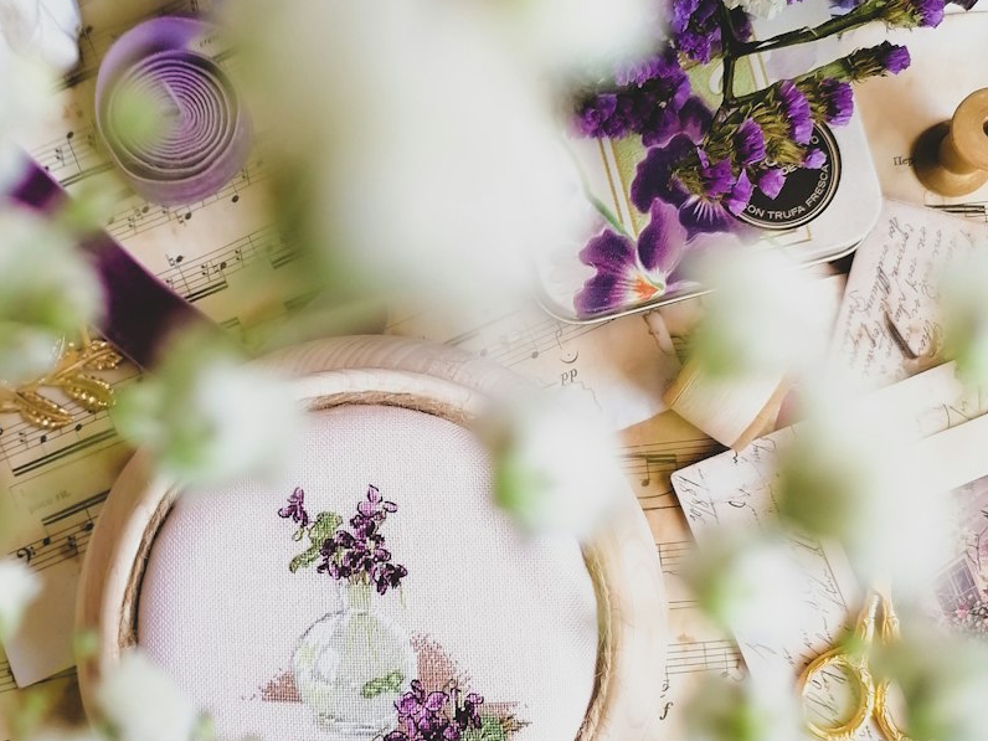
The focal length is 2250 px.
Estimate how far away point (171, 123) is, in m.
0.538
